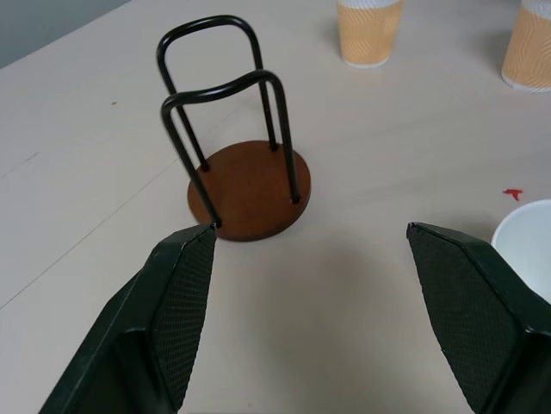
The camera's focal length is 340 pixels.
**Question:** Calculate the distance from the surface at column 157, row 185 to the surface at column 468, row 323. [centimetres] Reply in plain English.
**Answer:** Taking depth into account, the surface at column 157, row 185 and the surface at column 468, row 323 are 27.9 cm apart.

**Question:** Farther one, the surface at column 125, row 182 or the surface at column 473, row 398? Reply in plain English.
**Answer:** Between the surface at column 125, row 182 and the surface at column 473, row 398, the more distant from the lens is the surface at column 125, row 182.

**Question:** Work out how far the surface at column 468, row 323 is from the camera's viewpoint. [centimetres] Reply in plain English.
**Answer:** The distance between the lens and the surface at column 468, row 323 is 7.2 cm.

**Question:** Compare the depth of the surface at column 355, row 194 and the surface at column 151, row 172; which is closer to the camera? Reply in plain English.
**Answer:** Of the surface at column 355, row 194 and the surface at column 151, row 172, the lower depth value goes to the surface at column 355, row 194.

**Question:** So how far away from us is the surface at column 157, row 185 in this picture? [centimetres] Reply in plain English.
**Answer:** The camera sees the surface at column 157, row 185 at a depth of 30.4 cm.

